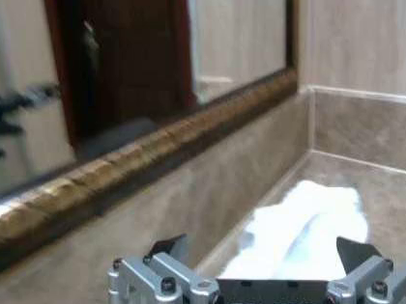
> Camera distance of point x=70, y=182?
29.3 cm.
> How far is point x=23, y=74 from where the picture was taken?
156.1 cm.
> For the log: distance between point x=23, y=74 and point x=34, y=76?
6.3 cm.
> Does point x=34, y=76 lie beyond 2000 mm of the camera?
No.
